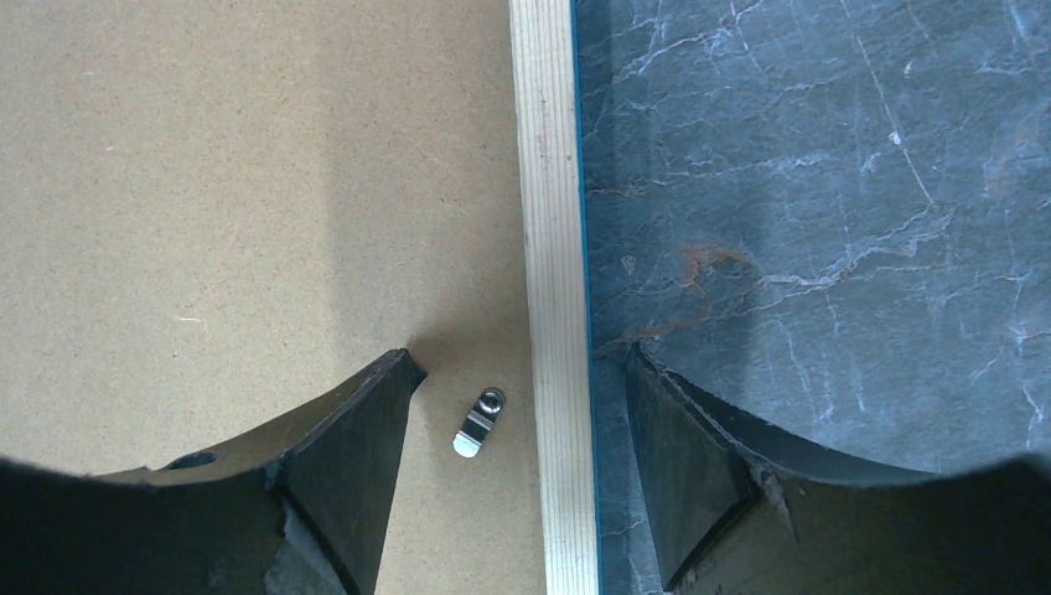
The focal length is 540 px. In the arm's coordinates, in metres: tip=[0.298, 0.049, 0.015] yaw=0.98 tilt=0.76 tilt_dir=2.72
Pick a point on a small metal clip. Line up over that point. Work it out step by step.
Small metal clip: pixel (476, 428)
Going straight down, the gripper lands at: (517, 358)
Offset right in the picture ≈ -0.012 m
Offset up in the picture ≈ -0.020 m
Picture right, in the arm's axes = (cos(yaw), sin(yaw)) = (cos(0.98), sin(0.98)) = (0.557, 0.830)
Picture up, in the arm's axes = (-sin(yaw), cos(yaw)) = (-0.830, 0.557)
Move = offset right * picture right + offset up * picture up = -0.012 * (0.557, 0.830) + (-0.020) * (-0.830, 0.557) = (0.010, -0.021) m
Goal = tip + move = (0.298, 0.049) + (0.010, -0.021) = (0.308, 0.028) m
Length of the move = sqrt(0.010^2 + (-0.021)^2) = 0.023 m
Lined up already (within 0.02 m)? 0.023 >= 0.02, so no
